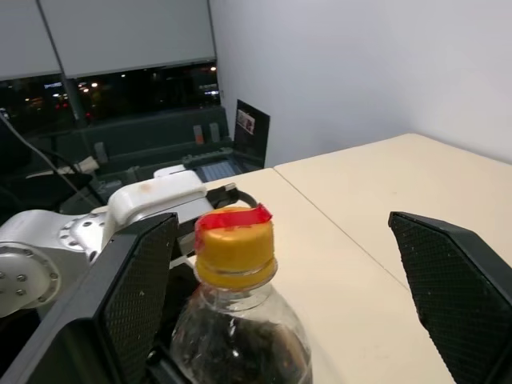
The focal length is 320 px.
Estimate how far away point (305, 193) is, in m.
0.60
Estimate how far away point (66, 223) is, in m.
0.26
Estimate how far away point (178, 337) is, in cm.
12.6
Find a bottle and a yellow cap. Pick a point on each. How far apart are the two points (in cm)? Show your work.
Bottle: pixel (238, 334), depth ≈ 11.5 cm
Yellow cap: pixel (235, 255), depth ≈ 10.4 cm
Gap across the image ≈ 3.1 cm
Depth gap = 11.5 - 10.4 = 1.1 cm
Distance = sqrt(gap across the image^2 + depth gap^2) = sqrt(3.1^2 + 1.1^2) = 3.3 cm
